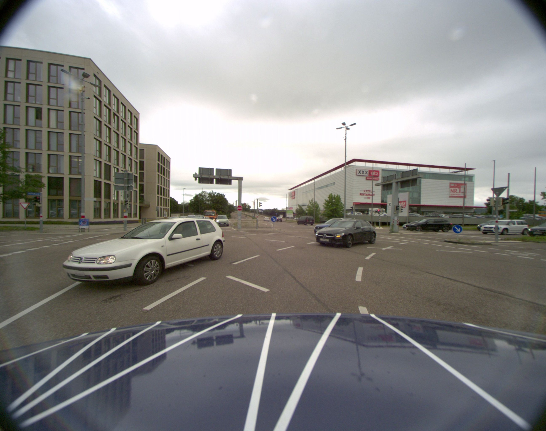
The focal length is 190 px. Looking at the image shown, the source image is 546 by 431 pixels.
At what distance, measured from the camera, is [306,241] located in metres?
12.9

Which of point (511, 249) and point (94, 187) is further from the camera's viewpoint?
point (94, 187)

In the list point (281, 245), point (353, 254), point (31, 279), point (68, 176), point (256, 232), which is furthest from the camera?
point (68, 176)

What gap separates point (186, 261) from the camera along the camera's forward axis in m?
5.22

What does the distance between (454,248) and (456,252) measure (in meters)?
2.07

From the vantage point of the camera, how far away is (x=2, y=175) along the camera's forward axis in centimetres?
1924

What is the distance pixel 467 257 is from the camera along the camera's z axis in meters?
8.45

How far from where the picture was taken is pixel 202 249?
19.1ft

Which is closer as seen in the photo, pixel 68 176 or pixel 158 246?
pixel 158 246

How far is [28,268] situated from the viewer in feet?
19.8

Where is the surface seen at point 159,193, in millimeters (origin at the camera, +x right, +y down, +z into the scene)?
(-36900, -7912, 61825)

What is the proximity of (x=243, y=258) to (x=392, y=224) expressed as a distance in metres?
20.1

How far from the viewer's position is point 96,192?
3270cm

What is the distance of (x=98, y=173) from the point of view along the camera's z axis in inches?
1318

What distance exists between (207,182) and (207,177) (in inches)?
36.1

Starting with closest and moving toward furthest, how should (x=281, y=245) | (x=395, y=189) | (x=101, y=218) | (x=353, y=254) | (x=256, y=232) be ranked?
(x=353, y=254) < (x=281, y=245) < (x=256, y=232) < (x=395, y=189) < (x=101, y=218)

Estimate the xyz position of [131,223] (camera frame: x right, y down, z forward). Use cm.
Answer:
(-2644, 111, 3553)

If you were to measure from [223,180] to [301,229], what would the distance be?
11187 millimetres

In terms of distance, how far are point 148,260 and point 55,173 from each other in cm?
4303

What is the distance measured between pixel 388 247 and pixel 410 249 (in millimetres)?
1029

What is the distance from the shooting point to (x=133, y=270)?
3.89m

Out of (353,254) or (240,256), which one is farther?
(353,254)

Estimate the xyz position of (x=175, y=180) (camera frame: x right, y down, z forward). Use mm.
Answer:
(-34312, -12752, 66647)
